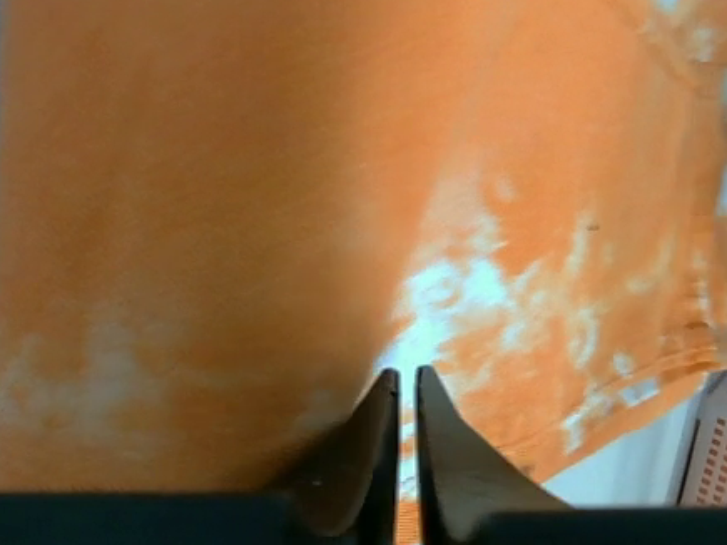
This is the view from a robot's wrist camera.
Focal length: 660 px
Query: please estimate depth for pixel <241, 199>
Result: About 12.8 cm.
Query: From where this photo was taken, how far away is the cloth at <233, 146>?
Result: About 12.5 cm.
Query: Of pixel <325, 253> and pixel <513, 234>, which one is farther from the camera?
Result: Pixel <513, 234>.
